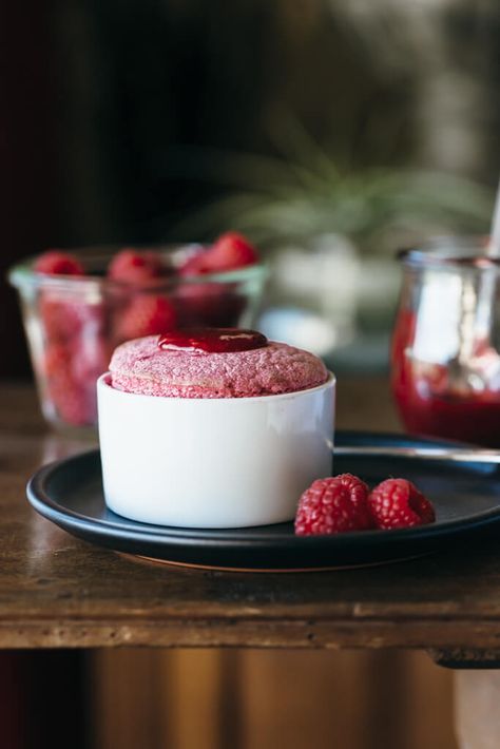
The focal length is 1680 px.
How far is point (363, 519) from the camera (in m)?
0.60
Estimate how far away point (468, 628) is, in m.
0.57
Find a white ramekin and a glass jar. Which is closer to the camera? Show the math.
White ramekin: at (213, 456), depth ≈ 61.2 cm
Glass jar: at (116, 319), depth ≈ 77.1 cm
Compare the depths: 61.2 < 77.1
Closer to the camera: white ramekin
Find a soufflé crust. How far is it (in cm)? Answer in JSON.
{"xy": [213, 371], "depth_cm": 61.8}
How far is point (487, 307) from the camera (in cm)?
72.8
